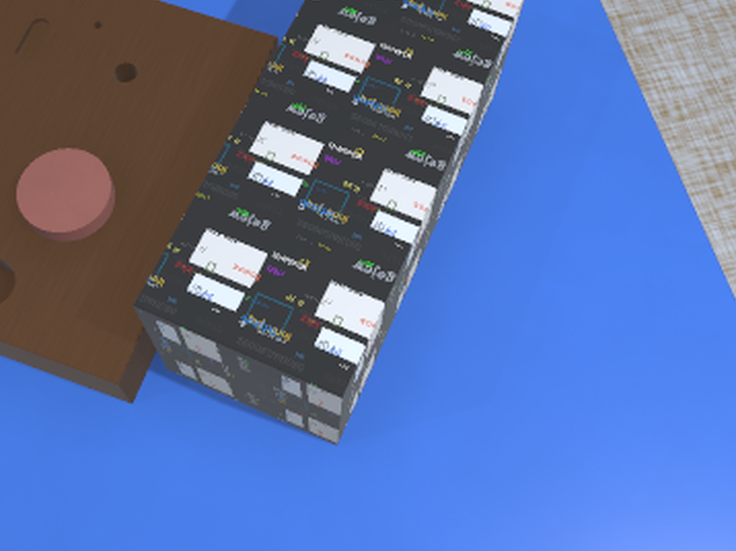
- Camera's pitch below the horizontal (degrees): 68
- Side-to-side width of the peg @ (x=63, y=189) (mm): 45
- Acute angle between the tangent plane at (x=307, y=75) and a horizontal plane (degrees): 0
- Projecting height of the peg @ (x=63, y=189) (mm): 10
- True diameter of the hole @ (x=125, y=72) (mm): 12
